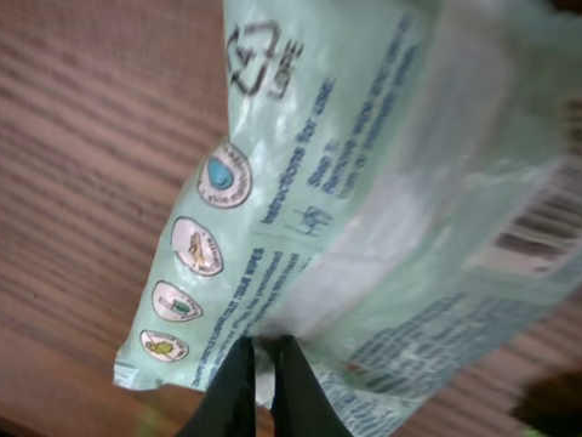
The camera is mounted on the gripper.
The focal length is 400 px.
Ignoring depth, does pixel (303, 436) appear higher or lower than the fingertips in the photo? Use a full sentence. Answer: In the photo, pixel (303, 436) appears lower than the fingertips.
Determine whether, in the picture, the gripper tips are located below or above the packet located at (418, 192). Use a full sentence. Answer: In the picture, the gripper tips are below the packet located at (418, 192).
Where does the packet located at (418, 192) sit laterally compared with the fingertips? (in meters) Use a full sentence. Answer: To line the gripper up with the packet located at (418, 192), it needs to move 0.032 meters to the right.
